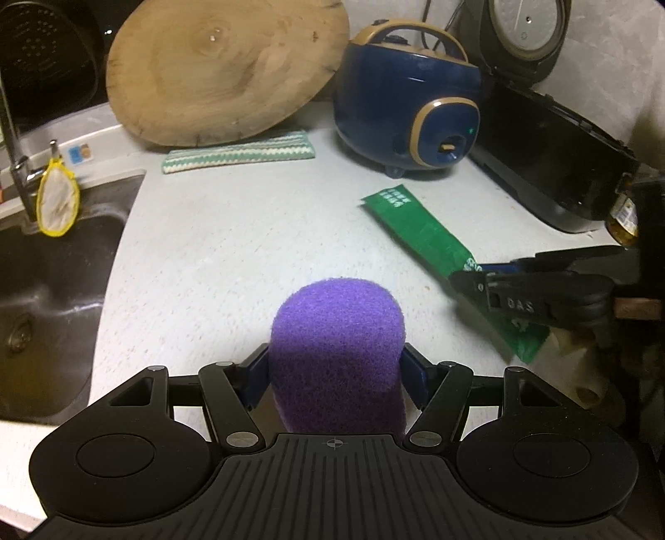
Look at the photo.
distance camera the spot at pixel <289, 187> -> Seen from the camera, the spot at pixel <289, 187> lies at a depth of 39.0 cm.
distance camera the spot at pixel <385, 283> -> Seen from the camera, the spot at pixel <385, 283> lies at a depth of 29.0 cm.
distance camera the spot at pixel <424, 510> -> Seen from the camera, the spot at pixel <424, 510> lies at a depth of 4.1 cm.
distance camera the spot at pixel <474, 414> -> Seen from the camera, the spot at pixel <474, 414> lies at a depth of 19.9 cm.
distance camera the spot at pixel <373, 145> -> Seen from the camera, the spot at pixel <373, 145> lies at a depth of 38.8 cm.
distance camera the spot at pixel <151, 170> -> Seen from the camera, the spot at pixel <151, 170> lies at a depth of 41.1 cm.
